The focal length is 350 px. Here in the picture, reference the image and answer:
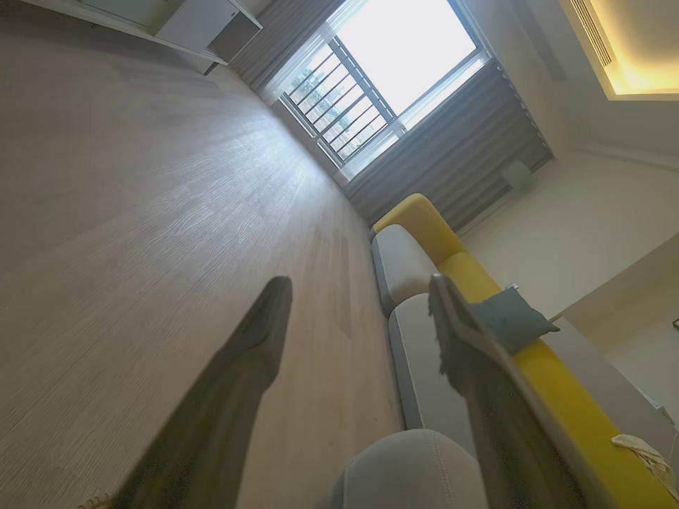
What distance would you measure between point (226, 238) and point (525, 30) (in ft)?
11.052

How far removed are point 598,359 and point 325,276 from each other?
1559mm

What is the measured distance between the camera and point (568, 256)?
8.277 ft

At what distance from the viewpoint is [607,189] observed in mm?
2691

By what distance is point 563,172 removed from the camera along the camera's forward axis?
3301 mm

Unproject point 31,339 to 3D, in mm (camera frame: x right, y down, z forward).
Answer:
(-493, 137, 584)

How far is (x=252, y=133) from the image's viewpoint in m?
2.403

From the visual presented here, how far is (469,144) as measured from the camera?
3614 millimetres

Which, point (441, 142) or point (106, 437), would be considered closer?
point (106, 437)

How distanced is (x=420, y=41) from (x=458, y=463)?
3.736 m

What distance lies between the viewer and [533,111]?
3.322 meters

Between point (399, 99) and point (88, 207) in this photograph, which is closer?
point (88, 207)

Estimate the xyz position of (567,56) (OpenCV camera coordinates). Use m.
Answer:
(1.921, -1.675, 2.688)

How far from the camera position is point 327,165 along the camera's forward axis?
3.728 metres

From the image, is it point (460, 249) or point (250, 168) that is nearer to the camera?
point (250, 168)

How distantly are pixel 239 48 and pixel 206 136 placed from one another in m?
0.952

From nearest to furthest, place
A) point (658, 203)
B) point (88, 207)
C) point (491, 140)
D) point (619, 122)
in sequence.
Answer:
point (88, 207) → point (658, 203) → point (619, 122) → point (491, 140)

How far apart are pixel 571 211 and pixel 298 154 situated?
8.086 ft

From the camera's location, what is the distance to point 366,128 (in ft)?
12.213

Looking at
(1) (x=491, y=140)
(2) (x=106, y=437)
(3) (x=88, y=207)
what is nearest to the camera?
(2) (x=106, y=437)

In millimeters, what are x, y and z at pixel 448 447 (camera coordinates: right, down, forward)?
(218, 386, 683)

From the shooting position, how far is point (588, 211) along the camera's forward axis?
2691 millimetres

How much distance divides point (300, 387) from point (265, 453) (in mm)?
262
